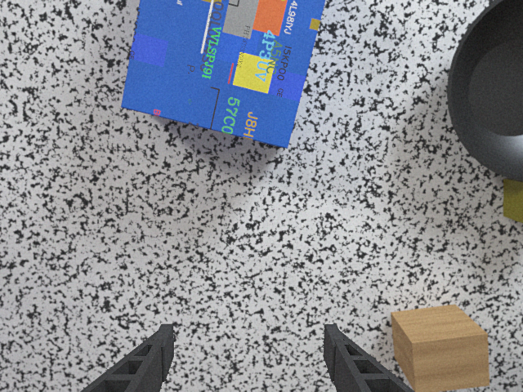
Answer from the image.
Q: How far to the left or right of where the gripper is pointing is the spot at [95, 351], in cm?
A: 14.1cm to the left.
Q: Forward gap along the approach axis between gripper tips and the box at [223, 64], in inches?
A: 4.6in.
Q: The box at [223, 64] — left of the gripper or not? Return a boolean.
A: True
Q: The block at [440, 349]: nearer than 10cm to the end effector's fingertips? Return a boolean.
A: False
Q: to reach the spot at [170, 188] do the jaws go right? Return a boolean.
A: False
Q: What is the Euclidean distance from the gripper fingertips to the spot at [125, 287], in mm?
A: 213mm.
